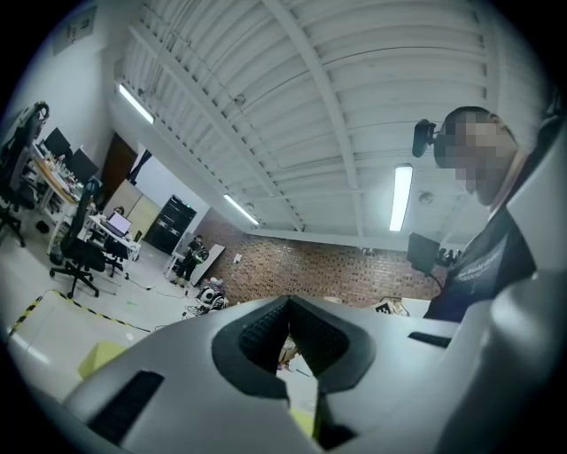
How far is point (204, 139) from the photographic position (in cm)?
208.3

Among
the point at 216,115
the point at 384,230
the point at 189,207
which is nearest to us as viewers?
the point at 216,115

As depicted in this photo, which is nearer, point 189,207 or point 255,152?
point 255,152

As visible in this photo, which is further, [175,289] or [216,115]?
[175,289]

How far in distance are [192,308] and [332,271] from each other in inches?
118.98

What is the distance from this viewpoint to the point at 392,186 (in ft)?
5.28

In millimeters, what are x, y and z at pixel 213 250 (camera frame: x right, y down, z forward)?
(-2906, 854, 4868)

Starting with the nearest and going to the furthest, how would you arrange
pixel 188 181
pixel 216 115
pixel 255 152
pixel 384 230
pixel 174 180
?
pixel 216 115, pixel 255 152, pixel 384 230, pixel 188 181, pixel 174 180

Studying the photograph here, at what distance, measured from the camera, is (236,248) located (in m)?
4.45

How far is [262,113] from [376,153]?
154.7 cm

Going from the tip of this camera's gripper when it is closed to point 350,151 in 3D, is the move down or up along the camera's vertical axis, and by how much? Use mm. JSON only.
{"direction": "up", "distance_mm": 960}

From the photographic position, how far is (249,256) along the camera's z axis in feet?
12.97

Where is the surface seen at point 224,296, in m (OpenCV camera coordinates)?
(-1.794, 1.962, 3.432)

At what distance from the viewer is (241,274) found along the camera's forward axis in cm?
369.5

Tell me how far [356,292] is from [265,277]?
6.993ft

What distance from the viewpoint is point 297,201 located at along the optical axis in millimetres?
2826

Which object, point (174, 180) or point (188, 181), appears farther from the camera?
point (174, 180)

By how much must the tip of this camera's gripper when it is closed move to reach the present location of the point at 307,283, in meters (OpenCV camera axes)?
(0.438, 1.090, 2.566)

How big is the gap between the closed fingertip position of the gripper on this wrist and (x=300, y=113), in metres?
1.86

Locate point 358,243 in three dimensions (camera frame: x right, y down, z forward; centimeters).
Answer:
(151.3, 30.5, 261.8)

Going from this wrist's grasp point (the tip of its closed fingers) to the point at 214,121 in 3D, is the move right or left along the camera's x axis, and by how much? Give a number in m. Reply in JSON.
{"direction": "left", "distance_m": 1.044}

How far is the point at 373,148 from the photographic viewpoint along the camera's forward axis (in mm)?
1313

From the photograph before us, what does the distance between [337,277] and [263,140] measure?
2.74 m

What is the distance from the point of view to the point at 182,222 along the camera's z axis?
706.7 cm

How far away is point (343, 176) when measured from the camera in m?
1.86

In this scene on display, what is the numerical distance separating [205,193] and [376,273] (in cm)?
452.8

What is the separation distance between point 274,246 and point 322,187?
7.117 feet
